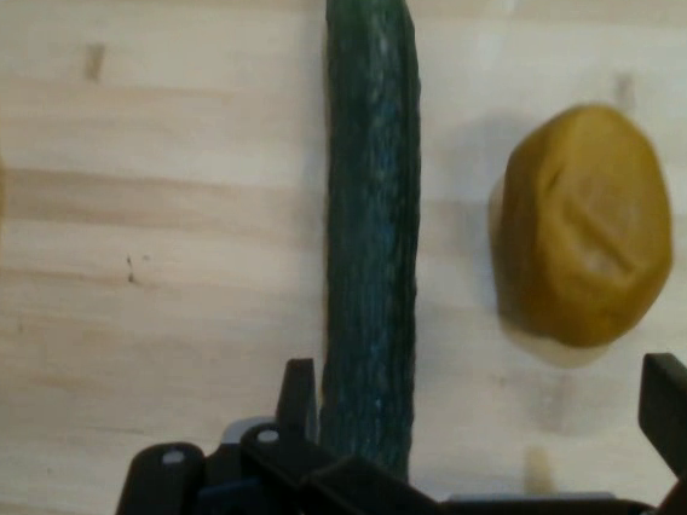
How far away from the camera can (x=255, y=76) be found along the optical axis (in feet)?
1.110

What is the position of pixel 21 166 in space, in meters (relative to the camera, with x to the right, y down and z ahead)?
(-0.145, -0.041, 0.330)

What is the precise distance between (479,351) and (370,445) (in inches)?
2.60

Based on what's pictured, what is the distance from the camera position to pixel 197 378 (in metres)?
0.292

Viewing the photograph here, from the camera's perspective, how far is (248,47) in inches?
13.54

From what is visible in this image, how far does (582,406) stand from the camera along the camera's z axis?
0.914 ft

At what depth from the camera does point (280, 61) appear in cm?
34.0

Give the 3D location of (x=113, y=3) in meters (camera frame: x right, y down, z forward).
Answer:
(-0.112, -0.124, 0.358)

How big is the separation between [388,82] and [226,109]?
0.272ft

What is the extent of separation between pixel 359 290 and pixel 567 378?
8.9 cm

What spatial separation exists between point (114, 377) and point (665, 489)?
8.35 inches

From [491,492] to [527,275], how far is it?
0.081m

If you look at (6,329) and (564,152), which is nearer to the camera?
(564,152)

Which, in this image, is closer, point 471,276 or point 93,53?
point 471,276

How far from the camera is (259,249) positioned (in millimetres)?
309

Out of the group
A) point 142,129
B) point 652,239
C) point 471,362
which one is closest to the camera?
point 652,239

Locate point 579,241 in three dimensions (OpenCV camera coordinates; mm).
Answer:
(80, -6, 250)

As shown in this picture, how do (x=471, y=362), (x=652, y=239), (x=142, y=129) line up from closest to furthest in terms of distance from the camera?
(x=652, y=239)
(x=471, y=362)
(x=142, y=129)

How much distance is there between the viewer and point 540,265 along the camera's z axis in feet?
0.844

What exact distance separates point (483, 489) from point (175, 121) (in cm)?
20.4

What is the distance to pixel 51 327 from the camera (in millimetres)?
303

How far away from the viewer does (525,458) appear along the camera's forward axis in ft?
0.897

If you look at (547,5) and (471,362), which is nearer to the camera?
(471,362)
